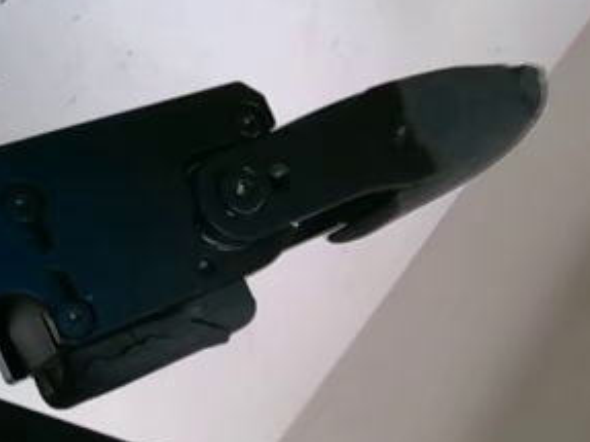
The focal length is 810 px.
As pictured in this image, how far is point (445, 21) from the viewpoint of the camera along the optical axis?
558 millimetres

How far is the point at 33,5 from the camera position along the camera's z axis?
0.31 m

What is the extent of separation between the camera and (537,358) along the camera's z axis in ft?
2.70

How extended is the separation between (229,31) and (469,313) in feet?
1.80

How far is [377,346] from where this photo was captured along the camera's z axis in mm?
875

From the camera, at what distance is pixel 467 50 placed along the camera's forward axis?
60.1 centimetres

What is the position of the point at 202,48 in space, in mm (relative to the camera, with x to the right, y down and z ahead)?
(-43, -79, 390)

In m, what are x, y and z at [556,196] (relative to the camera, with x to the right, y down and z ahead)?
(0.293, -0.026, 0.911)

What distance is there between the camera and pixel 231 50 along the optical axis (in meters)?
0.41

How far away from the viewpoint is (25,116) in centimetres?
32.8

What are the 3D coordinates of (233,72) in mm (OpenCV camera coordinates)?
(-30, -72, 413)

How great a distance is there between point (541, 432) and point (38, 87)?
0.63 metres

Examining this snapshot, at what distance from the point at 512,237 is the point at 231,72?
56.6cm

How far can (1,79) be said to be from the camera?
0.31m

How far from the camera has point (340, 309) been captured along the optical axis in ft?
2.27
